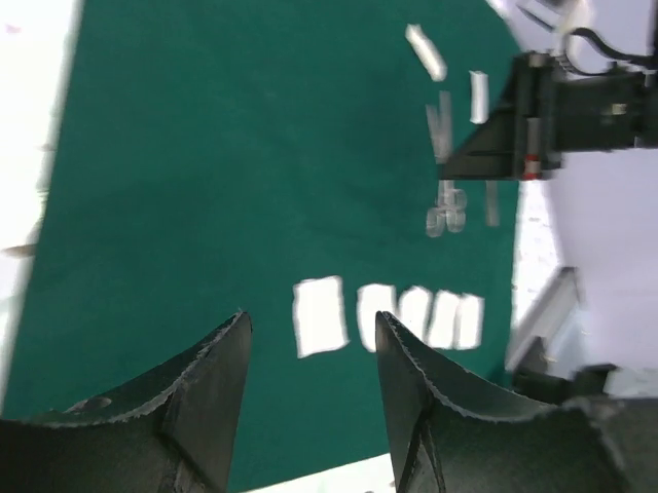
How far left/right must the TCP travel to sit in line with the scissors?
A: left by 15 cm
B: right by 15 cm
B

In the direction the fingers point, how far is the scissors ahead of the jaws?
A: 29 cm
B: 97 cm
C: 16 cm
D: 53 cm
A

